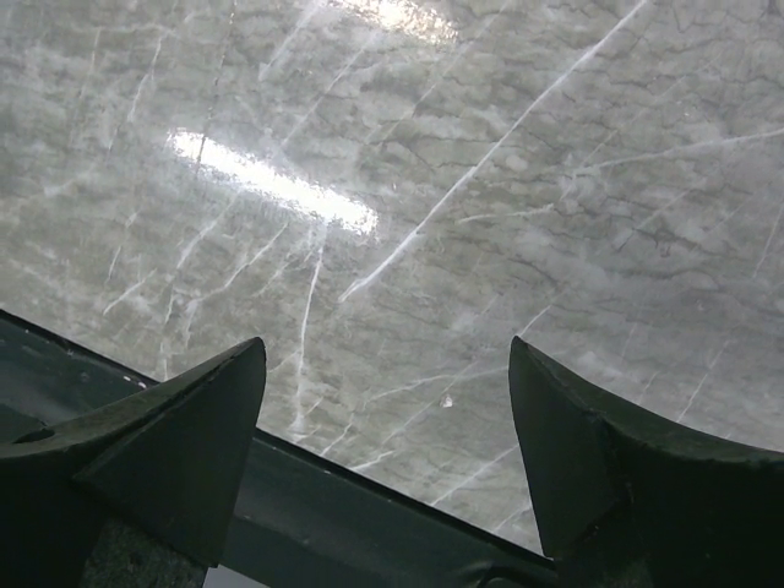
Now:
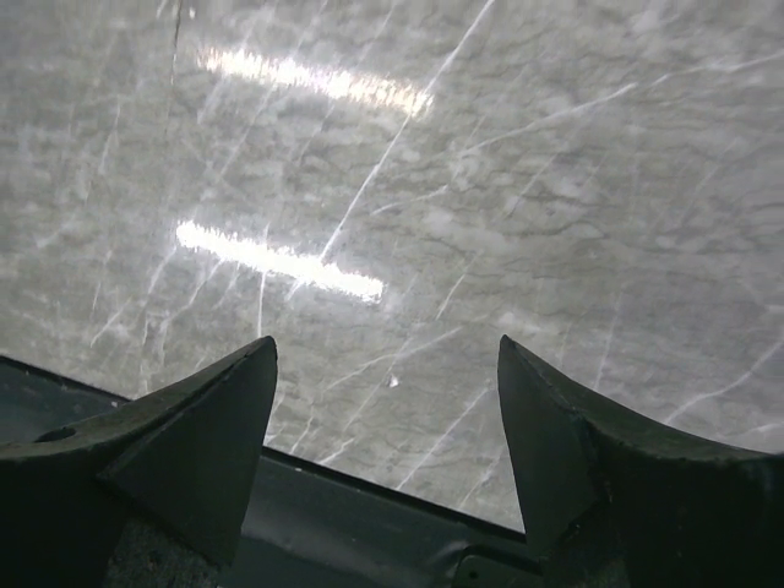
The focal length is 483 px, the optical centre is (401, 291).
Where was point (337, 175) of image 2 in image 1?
[423, 171]
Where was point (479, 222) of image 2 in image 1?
[580, 251]
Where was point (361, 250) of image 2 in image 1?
[438, 260]
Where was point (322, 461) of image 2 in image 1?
[355, 467]
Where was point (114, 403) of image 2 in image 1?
[127, 378]
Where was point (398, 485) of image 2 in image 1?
[433, 502]
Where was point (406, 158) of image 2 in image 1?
[510, 165]
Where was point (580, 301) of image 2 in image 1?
[672, 353]
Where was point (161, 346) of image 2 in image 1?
[186, 326]
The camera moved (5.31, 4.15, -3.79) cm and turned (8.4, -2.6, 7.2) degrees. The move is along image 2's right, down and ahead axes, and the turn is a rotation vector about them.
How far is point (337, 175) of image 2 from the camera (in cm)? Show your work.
In image 1: (423, 171)
Lens distortion: small
Corrected for the turn = (423, 171) rotated by (-8.4, 2.6, -7.2) degrees = (434, 241)
Parallax in x = 434 - 337 = 97 px
Pixels from centre = 434 - 401 = 33 px
Depth = (focal length * move right - pixels from centre * move ahead) / parallax = (483 * 5.31 - 33 * (-3.79)) / 97 = (2564.73 - (-125.07)) / 97 = 2689.8 / 97 = 27.7 cm
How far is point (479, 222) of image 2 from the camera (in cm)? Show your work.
In image 1: (580, 251)
Lens distortion: small
Corrected for the turn = (580, 251) rotated by (-8.4, 2.6, -7.2) degrees = (602, 298)
Parallax in x = 602 - 479 = 123 px
Pixels from centre = 602 - 401 = 201 px
Depth = (focal length * move right - pixels from centre * move ahead) / parallax = (483 * 5.31 - 201 * (-3.79)) / 123 = (2564.73 - (-761.79)) / 123 = 3326.52 / 123 = 27.0 cm
